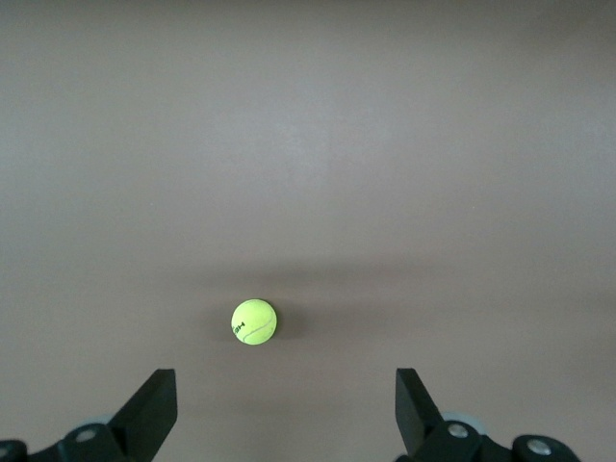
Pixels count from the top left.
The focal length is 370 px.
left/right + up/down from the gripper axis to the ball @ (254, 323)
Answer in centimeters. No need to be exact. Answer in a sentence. The in-plane displacement from the gripper axis to the ball @ (254, 323) amounts to 7 cm left and 10 cm down.
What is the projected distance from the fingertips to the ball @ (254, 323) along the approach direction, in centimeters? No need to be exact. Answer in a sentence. The approach-axis offset between the TCP and the ball @ (254, 323) is 36 cm.
